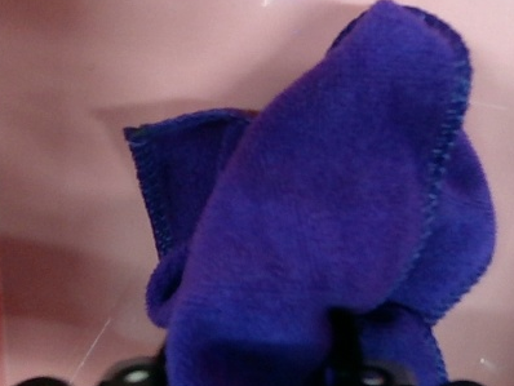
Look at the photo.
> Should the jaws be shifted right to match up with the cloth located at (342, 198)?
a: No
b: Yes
b: Yes
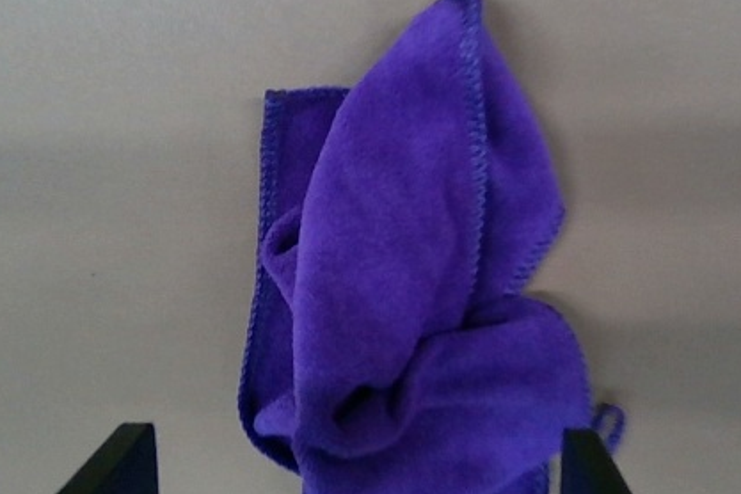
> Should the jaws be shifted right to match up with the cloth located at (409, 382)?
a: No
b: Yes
b: Yes
